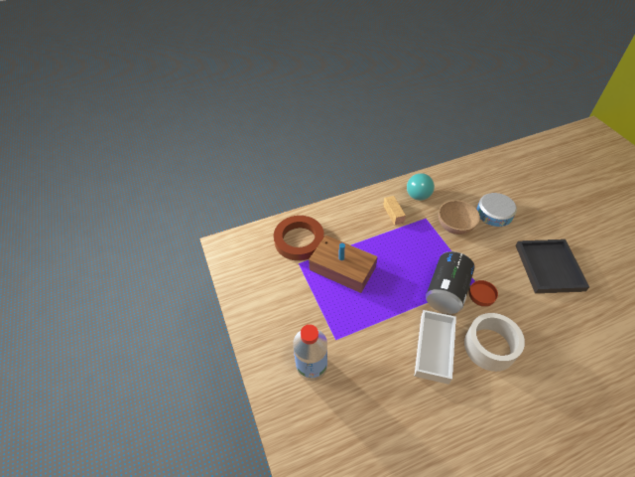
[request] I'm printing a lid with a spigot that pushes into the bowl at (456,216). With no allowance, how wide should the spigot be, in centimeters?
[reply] 8.7 centimeters
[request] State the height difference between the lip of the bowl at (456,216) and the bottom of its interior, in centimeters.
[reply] 3.5 centimeters
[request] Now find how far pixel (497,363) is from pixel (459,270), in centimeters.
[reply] 18.4 centimeters
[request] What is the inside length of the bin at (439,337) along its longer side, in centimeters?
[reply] 12.0 centimeters
